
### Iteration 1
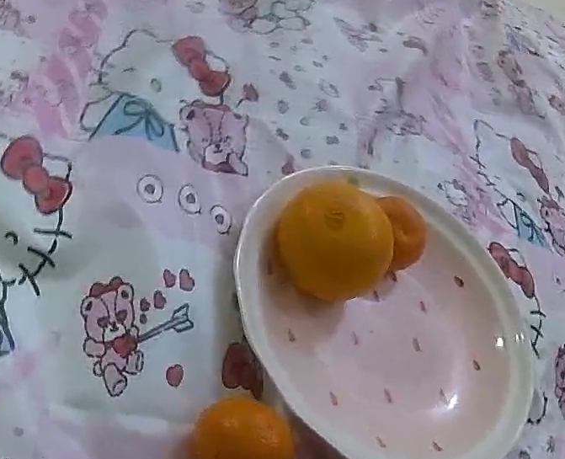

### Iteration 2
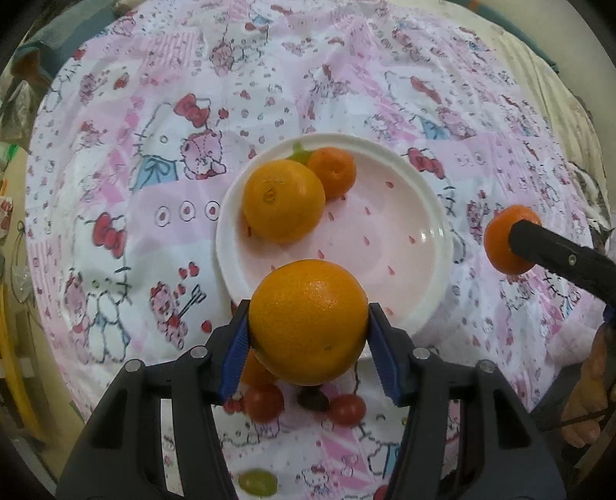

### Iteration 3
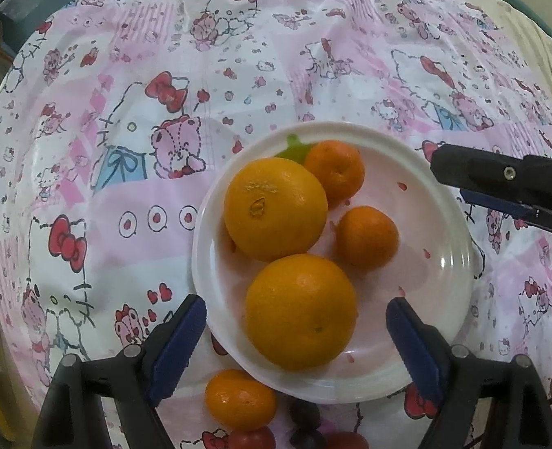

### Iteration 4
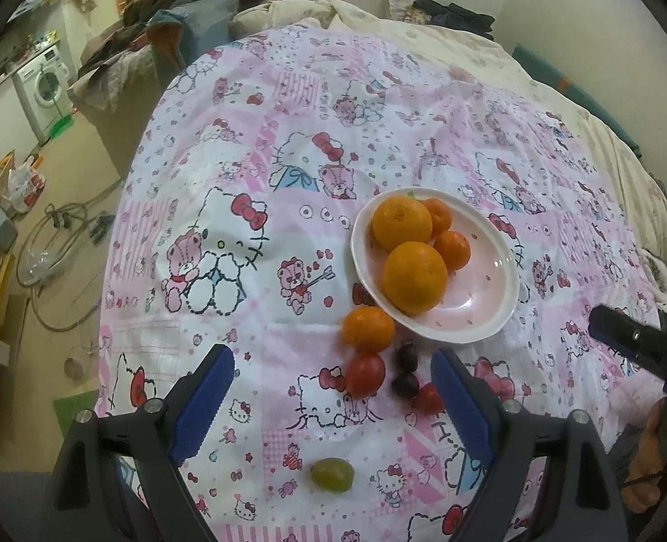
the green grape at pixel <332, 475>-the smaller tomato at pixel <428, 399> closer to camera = The green grape.
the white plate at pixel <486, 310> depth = 10.2 inches.
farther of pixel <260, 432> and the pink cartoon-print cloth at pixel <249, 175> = The pink cartoon-print cloth at pixel <249, 175>.
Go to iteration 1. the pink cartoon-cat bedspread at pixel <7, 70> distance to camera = 10.5 inches.
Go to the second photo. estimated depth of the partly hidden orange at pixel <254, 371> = 5.5 inches.
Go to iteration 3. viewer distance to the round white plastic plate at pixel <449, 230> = 6.4 inches.
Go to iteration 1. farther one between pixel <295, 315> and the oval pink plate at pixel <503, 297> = The oval pink plate at pixel <503, 297>.
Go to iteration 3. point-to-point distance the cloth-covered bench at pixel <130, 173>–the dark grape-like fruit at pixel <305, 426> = 8.5 inches.
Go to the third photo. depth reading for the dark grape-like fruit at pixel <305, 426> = 4.8 inches.
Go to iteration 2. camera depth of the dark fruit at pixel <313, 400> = 6.1 inches.
